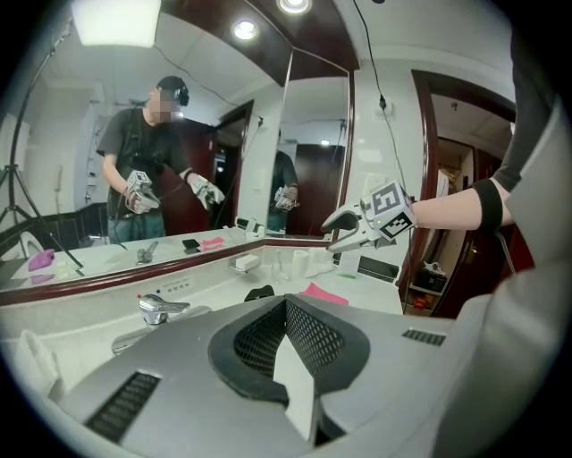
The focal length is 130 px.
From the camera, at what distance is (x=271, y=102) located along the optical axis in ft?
2.676

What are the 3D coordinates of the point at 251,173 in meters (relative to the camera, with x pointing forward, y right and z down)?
(0.990, -0.238, -0.410)

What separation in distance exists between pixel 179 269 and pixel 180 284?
0.161 feet

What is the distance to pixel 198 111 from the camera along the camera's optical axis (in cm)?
107.6

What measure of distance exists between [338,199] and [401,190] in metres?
0.469

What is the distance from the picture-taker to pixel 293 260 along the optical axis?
55.8cm

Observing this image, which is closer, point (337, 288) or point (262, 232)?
point (337, 288)

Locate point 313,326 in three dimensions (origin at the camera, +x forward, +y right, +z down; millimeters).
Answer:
(70, 19, 62)

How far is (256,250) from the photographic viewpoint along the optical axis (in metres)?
0.546

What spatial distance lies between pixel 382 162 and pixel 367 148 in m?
0.100

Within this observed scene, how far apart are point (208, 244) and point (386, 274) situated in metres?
0.958

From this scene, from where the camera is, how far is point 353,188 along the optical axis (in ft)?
2.007

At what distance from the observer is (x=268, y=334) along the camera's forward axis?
0.078 metres

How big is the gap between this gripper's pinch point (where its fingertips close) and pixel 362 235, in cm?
21.4

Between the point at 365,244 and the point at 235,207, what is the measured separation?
107.8 centimetres

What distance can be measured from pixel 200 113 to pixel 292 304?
1.920 m

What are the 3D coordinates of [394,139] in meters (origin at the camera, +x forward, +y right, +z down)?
(0.461, 0.529, -0.406)

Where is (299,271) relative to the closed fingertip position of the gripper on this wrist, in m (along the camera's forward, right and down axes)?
(0.437, 0.065, 0.138)

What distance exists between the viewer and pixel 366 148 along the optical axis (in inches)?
21.44

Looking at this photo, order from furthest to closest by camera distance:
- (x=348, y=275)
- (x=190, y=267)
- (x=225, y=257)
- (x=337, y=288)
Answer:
(x=348, y=275) > (x=337, y=288) > (x=225, y=257) > (x=190, y=267)

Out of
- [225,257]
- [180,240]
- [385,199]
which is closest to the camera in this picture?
[385,199]

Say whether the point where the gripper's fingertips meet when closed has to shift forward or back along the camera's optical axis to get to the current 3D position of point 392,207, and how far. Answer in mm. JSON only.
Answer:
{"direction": "forward", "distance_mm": 76}

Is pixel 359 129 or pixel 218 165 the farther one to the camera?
pixel 218 165

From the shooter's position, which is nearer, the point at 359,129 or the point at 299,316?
the point at 299,316

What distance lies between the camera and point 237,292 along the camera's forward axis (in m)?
0.415

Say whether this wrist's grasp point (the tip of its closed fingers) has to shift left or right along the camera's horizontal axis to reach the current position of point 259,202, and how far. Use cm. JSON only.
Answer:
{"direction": "left", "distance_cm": 17.5}

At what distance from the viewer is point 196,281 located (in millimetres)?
351
